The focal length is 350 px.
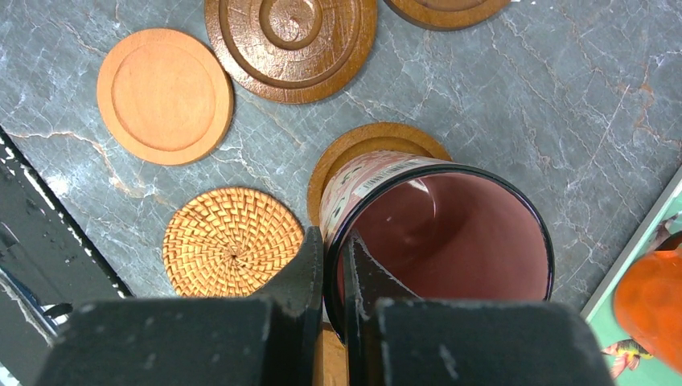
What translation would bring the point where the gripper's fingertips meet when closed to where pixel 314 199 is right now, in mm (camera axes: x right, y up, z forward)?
(-16, 14, 93)

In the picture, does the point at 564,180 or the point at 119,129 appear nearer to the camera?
the point at 119,129

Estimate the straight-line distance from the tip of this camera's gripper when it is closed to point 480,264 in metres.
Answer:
0.07

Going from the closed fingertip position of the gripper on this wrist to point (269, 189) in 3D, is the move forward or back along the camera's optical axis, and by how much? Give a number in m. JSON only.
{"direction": "forward", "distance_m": 0.103}

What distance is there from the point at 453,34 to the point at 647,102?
150 millimetres

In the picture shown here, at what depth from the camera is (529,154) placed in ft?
0.83

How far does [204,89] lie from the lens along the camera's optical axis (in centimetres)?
23.2

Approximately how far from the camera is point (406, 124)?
0.781 ft

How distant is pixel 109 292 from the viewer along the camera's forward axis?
26.6cm

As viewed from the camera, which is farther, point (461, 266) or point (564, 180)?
point (564, 180)

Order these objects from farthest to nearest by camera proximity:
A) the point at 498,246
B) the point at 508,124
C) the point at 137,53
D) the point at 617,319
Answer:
the point at 617,319
the point at 508,124
the point at 137,53
the point at 498,246

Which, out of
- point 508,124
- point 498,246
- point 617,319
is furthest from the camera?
point 617,319

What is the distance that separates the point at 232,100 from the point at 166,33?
0.190ft

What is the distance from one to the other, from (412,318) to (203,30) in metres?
0.25

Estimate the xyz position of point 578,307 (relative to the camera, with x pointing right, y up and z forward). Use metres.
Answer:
(0.194, -0.092, 0.279)

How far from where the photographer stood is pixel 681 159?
0.838ft

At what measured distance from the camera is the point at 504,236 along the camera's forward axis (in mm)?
143

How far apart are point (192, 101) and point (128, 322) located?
22.9 cm

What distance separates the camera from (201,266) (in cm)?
25.8

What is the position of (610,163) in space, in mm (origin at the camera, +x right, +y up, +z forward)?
(201, 23, 255)

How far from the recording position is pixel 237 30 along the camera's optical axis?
0.733 feet

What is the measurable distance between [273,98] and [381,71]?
76 mm

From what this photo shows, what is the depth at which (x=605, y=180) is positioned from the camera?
0.26 metres

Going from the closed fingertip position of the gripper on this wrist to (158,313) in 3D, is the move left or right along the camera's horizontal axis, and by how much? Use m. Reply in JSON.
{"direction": "left", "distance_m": 0.016}

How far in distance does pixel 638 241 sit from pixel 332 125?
9.27 inches

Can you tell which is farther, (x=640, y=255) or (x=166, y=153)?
(x=640, y=255)

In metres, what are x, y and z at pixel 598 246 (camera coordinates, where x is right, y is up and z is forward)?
(0.202, -0.041, 0.268)
